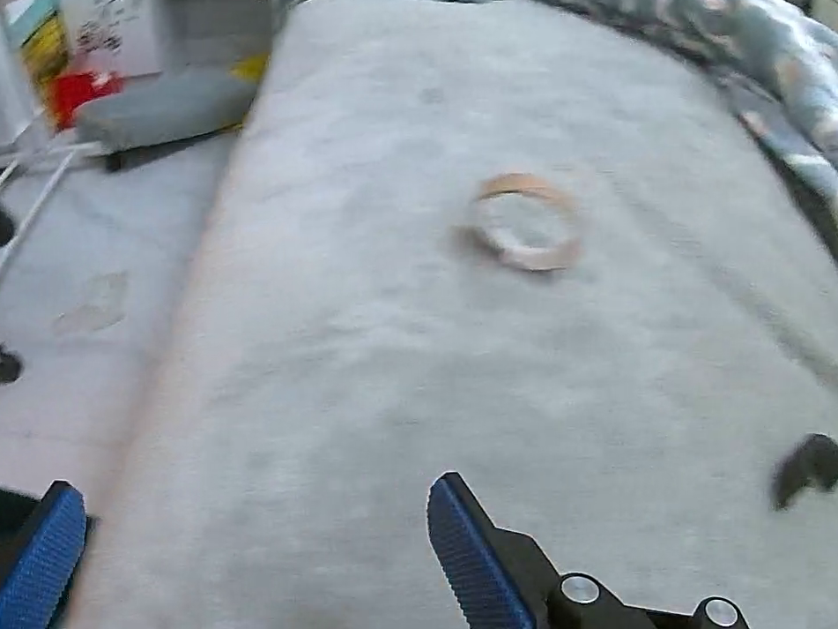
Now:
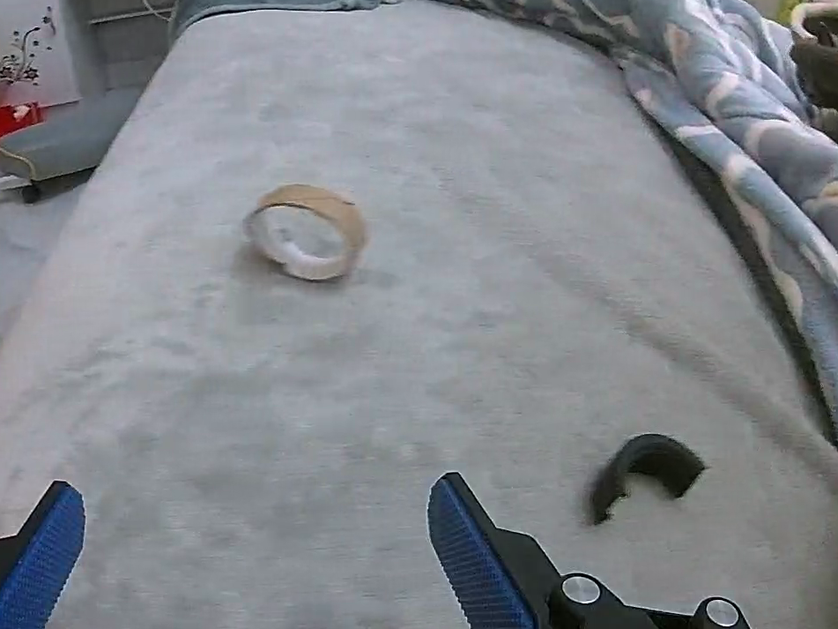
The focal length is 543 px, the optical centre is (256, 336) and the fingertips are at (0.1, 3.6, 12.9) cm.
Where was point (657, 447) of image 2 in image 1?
[824, 446]
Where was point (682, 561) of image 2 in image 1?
[833, 547]
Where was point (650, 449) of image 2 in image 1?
[819, 447]
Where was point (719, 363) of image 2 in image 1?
out of view
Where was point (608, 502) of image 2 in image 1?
[791, 491]
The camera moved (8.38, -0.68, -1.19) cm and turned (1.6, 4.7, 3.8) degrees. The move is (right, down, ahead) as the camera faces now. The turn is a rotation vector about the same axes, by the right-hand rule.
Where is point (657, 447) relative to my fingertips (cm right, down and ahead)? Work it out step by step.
Match in image 1: (824, 446)
Lens distortion: too large to triangulate
Depth ~ 16.1 cm
Right of the camera ~ 15.2 cm
Down from the camera ~ 4.2 cm
From the fingertips = (right, down, depth) - fingertips = (15.2, 4.2, 16.1) - (0.1, 3.6, 12.9) = (15.1, 0.6, 3.2) cm
Would closing now pinch that exact spot? no
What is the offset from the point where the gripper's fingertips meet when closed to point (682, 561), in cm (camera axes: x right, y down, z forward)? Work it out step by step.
Match in image 1: (833, 547)
Lens distortion: too large to triangulate
Depth ~ 14.3 cm
Right of the camera ~ 16.0 cm
Down from the camera ~ 8.4 cm
From the fingertips = (right, down, depth) - fingertips = (16.0, 8.4, 14.3) - (0.1, 3.6, 12.9) = (15.9, 4.8, 1.4) cm
Would closing now pinch that exact spot? no
